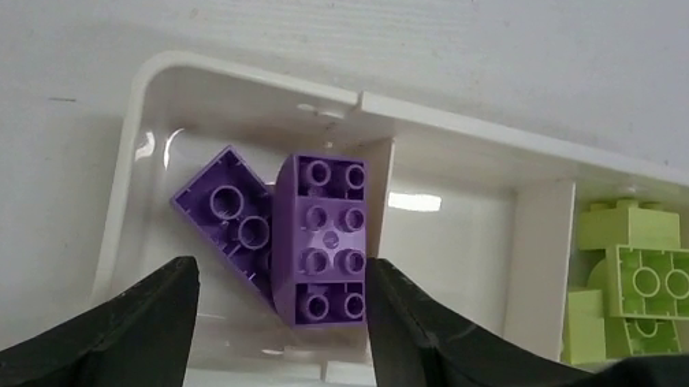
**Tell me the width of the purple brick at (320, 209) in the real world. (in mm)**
35 millimetres

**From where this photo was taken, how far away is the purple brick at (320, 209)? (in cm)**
18.8 centimetres

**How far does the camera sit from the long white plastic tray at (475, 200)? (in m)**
0.260 metres

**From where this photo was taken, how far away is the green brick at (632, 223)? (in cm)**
24.3 centimetres

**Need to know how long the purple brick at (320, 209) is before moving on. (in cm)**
6.0 centimetres

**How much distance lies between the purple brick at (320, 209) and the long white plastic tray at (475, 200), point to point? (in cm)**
10.5 centimetres

